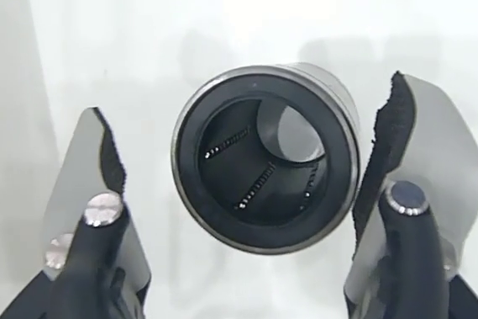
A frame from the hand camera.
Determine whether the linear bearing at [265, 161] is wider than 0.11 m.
no
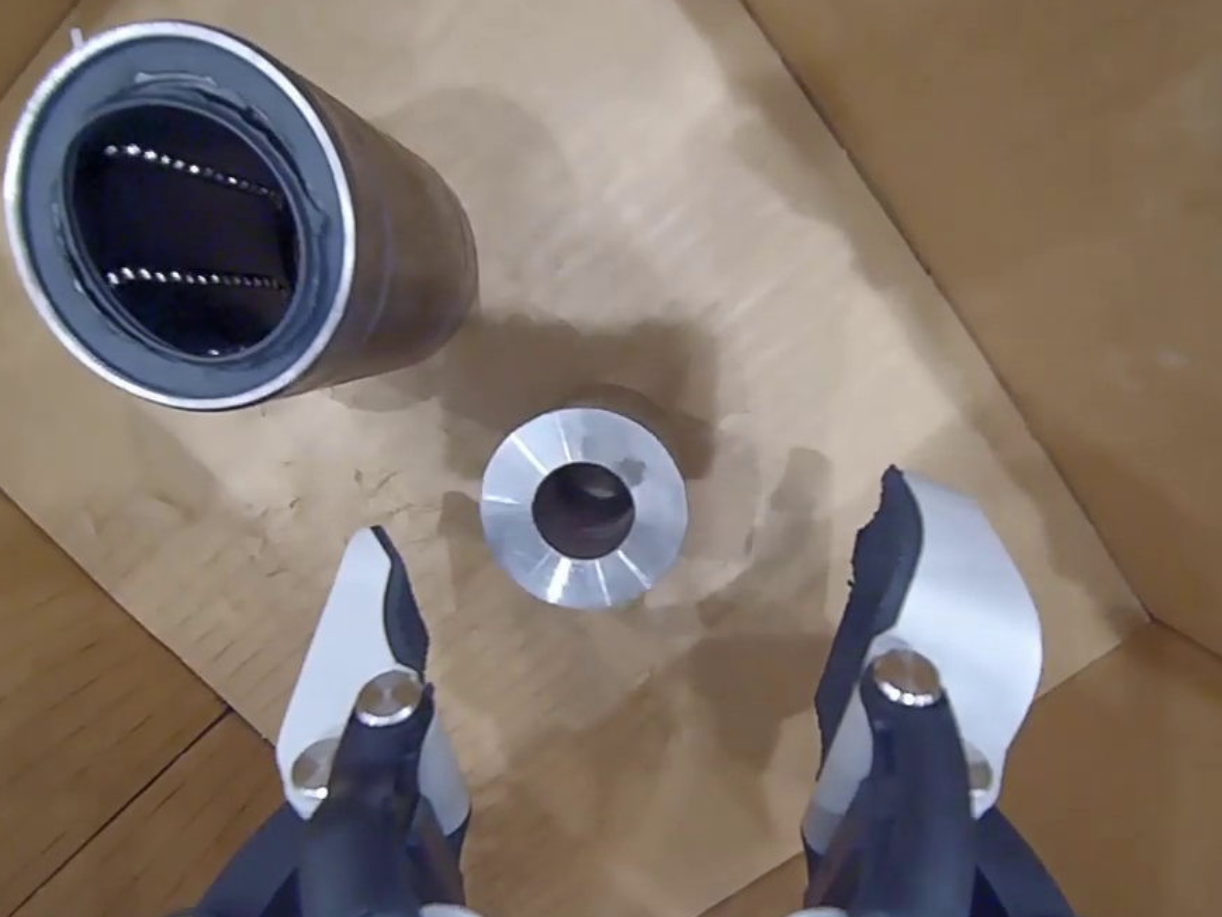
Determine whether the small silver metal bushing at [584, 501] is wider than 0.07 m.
no
